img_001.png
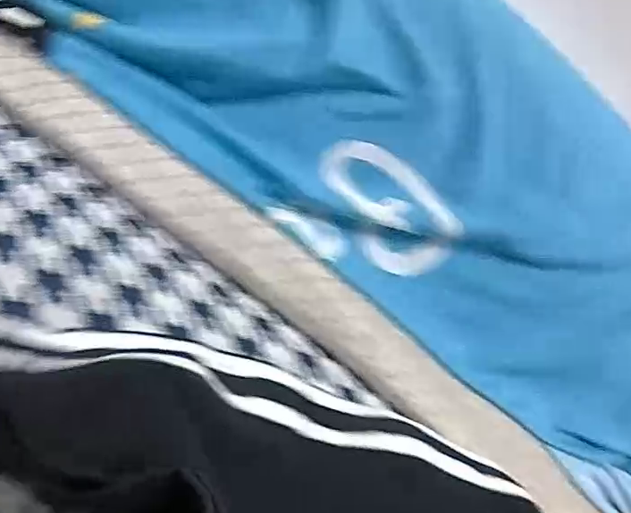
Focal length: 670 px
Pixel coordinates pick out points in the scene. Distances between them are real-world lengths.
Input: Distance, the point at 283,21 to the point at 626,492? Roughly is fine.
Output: 31 cm.
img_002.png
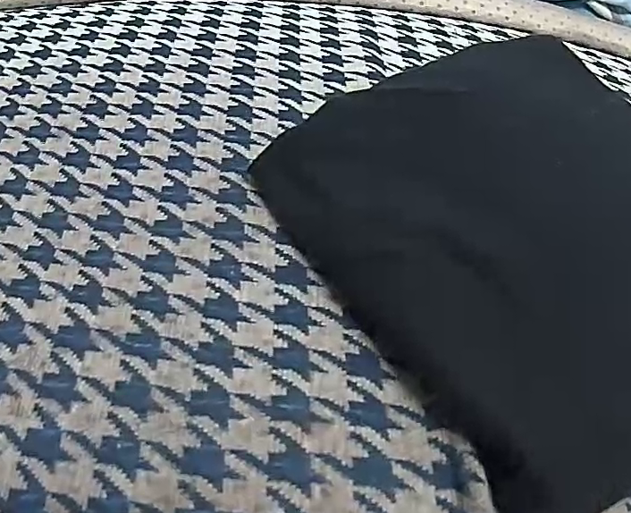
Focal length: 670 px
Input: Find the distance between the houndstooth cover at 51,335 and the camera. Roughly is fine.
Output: 22 cm.
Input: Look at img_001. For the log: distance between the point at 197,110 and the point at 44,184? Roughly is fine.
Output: 8 cm.
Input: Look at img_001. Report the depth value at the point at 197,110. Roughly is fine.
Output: 31 cm.
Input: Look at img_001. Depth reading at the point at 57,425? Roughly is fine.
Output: 18 cm.
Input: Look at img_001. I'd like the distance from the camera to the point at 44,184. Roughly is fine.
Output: 27 cm.
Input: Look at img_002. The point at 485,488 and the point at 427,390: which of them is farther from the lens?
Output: The point at 427,390.
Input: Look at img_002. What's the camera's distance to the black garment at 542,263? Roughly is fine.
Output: 24 cm.
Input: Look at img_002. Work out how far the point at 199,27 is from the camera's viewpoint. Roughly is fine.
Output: 42 cm.
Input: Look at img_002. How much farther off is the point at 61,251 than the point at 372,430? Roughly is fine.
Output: 5 cm.
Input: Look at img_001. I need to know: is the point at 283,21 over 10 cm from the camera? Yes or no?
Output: Yes.
